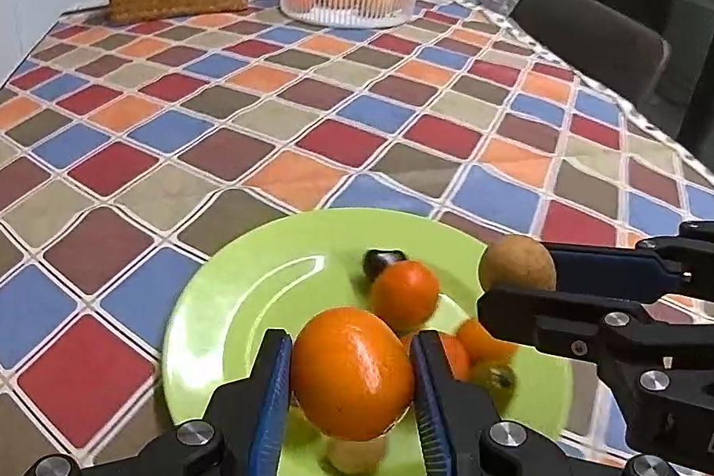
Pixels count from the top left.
Before I do anything, I need to know how wide the orange fruit near (349, 366) is.
A) 56 mm
B) 29 mm
B
What's the distance to the orange fruit near (349, 366) from the camera position?
A) 343 mm
B) 192 mm
C) 107 mm
D) 615 mm
C
Which of the white basket near (331, 4) and the green plate near (297, 267) is the camera farther from?
A) the white basket
B) the green plate
A
